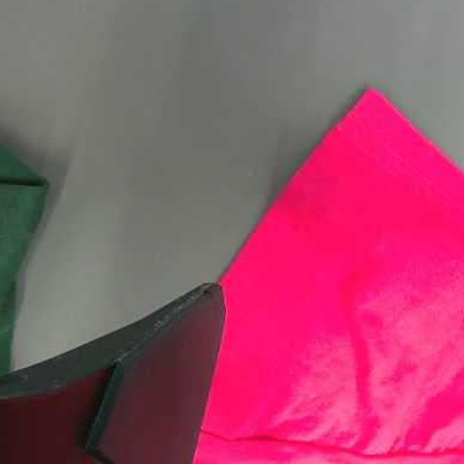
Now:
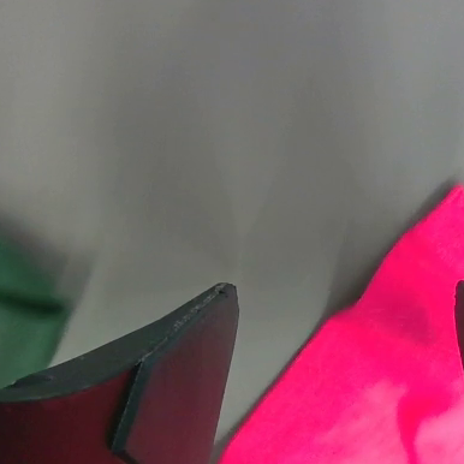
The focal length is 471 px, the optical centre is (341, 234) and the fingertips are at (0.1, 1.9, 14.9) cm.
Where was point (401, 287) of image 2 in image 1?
[331, 174]
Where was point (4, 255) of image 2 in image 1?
out of view
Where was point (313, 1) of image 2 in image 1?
out of view
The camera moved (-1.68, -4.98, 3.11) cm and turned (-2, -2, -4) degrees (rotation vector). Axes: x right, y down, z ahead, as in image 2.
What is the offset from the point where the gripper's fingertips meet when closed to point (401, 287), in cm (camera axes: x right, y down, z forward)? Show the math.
Match in image 1: (331, 174)
Lens distortion: small
With the camera's turn undone = (331, 174) rotated by (2, 2, 4) degrees = (352, 157)
Shift in y = 157 - 287 = -130 px
Pixels from centre = 157 - 234 = -77 px
Depth = (focal length × move down - pixels from centre × move ahead) / shift = (471 × (-4.98) - (-77) × 3.11) / (-130) = (-2345.58 - (-239.47)) / (-130) = -2106.11 / (-130) = 16.2 cm
Right of the camera = (x - centre x) × depth / focal length = (401 - 341) × 16.2 / 471 = 2.1 cm
Down from the camera = (y - centre y) × depth / focal length = (287 - 234) × 16.2 / 471 = 1.8 cm
From the fingertips = (right, down, depth) - fingertips = (2.1, 1.8, 16.2) - (0.1, 1.9, 14.9) = (2.0, -0.1, 1.3) cm
Would the fingertips close on that exact spot? maybe
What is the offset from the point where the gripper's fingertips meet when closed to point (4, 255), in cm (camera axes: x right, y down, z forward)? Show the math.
Match in image 1: out of view, so can't triangulate
Depth ≈ 13.2 cm
Right of the camera ≈ -9.6 cm
Down from the camera ≈ 0.6 cm
From the fingertips = (right, down, depth) - fingertips = (-9.6, 0.6, 13.2) - (0.1, 1.9, 14.9) = (-9.7, -1.3, -1.7) cm
Would the fingertips close on that exact spot? no
